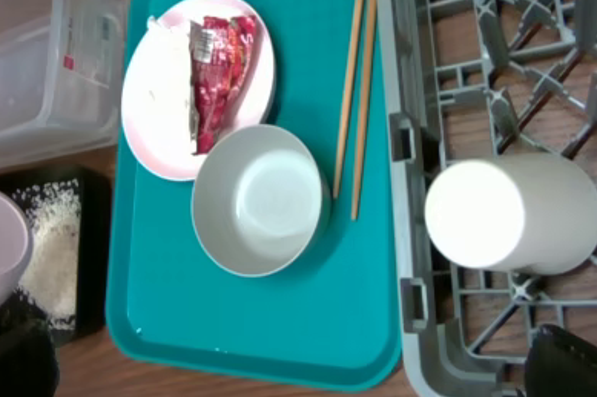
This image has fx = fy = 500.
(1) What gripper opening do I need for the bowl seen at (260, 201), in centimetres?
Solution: 11.3 cm
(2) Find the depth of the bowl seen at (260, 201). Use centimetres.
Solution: 43.7 cm
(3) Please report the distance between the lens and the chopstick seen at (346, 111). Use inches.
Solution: 16.2 in
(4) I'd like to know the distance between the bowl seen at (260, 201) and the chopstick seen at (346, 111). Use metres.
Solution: 0.108 m
